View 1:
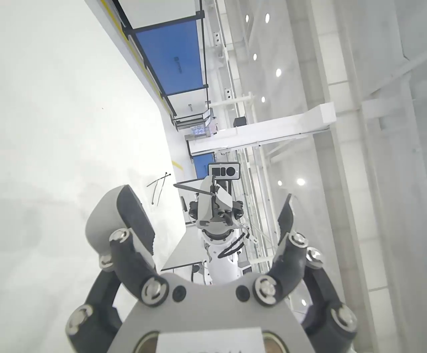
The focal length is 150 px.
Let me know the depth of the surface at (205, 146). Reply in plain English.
The surface at (205, 146) sits about 3.38 metres away.
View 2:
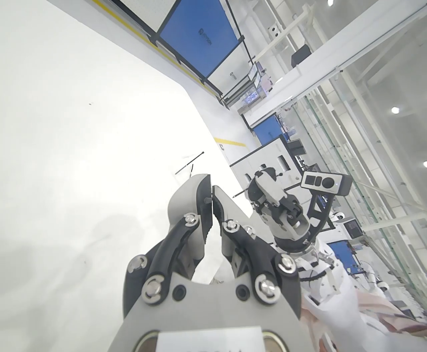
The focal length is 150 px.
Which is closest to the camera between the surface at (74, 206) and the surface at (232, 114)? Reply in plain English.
The surface at (74, 206) is nearer the lens.
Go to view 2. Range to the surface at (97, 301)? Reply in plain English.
Its depth is about 0.15 metres.
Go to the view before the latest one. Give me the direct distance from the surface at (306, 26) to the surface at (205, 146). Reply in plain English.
It comes to 3.10 metres.
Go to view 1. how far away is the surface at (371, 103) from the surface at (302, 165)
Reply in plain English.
~1.53 metres
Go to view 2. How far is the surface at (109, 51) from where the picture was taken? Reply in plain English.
It's about 0.33 metres away.
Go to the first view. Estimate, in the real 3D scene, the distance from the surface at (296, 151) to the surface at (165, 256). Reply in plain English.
Somewhere around 4.09 metres.
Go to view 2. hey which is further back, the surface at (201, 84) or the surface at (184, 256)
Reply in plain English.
The surface at (201, 84), I'd say.
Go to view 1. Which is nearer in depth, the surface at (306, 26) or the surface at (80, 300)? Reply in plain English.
The surface at (80, 300) is nearer the lens.
